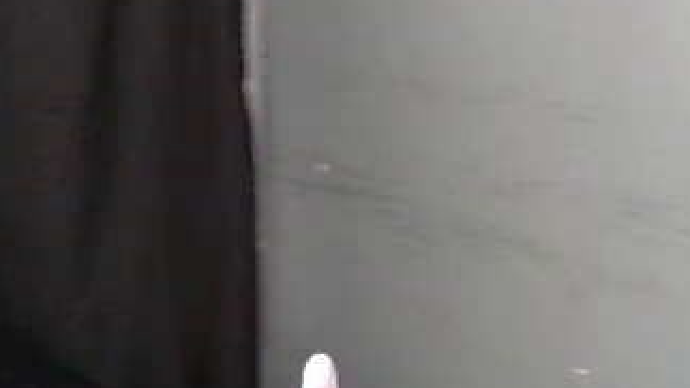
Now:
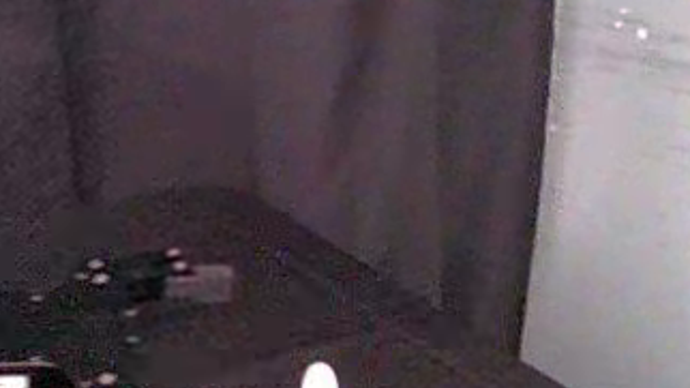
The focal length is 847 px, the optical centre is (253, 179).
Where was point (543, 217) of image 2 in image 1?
[264, 318]
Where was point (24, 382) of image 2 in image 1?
out of view
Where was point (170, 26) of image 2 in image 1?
out of view
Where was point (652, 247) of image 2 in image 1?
[347, 341]
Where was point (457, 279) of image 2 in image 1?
[195, 379]
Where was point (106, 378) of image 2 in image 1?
out of view
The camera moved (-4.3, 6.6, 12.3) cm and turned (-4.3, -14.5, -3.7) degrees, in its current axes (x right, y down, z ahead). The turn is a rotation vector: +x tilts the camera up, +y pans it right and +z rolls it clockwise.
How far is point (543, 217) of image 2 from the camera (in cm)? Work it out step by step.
Same point in image 1: (264, 318)
Lens distortion: small
Corrected for the turn = (264, 318) rotated by (4.3, 14.5, 3.7) degrees = (475, 264)
Parallax in x = 475 − 543 = -68 px
Pixels from centre = 475 − 253 = 222 px
Depth = (focal length × move right − pixels from centre × move ahead) ÷ parallax = (847 × (-4.3) − 222 × 12.3) ÷ (-68) = (-3642.1 − 2730.6) ÷ (-68) = -6372.7 ÷ (-68) = 93.7 cm
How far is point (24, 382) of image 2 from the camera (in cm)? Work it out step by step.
Same point in image 1: out of view, so can't triangulate
Estimated depth ≈ 37.0 cm
